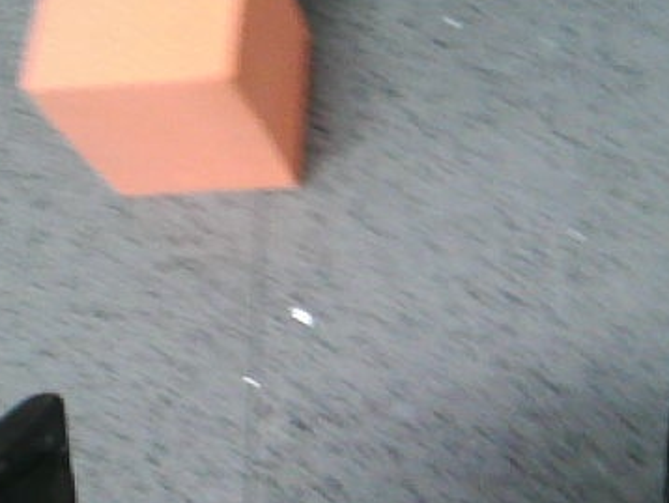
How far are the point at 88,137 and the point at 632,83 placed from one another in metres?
0.164

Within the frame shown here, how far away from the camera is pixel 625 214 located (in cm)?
26.3

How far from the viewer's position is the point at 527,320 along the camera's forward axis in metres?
0.256

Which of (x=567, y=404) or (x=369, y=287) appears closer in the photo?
(x=567, y=404)

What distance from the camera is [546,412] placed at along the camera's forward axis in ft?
0.805

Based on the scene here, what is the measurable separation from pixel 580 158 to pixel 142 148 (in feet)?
0.425

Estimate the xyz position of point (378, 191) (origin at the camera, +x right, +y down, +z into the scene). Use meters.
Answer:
(0.014, -0.018, 0.282)

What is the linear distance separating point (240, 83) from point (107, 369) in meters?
0.096

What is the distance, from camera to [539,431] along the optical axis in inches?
9.60

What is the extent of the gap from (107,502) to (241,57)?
12.7 centimetres

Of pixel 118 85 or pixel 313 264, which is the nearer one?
pixel 118 85

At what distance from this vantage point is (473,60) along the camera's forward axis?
0.967 ft

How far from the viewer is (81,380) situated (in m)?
0.276

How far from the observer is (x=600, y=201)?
266mm

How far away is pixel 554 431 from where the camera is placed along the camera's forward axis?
24.3 cm

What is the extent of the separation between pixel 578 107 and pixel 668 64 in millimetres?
31

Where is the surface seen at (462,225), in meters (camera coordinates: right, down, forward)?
(0.038, -0.008, 0.272)

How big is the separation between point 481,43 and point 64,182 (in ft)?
0.474

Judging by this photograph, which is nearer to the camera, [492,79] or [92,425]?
[92,425]

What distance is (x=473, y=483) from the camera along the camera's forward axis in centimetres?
24.2

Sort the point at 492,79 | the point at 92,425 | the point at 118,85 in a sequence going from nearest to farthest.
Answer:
the point at 118,85
the point at 92,425
the point at 492,79

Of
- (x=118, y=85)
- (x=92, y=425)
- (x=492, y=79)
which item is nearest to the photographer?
(x=118, y=85)

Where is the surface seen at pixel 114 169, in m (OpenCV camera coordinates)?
(-0.067, -0.025, 0.281)
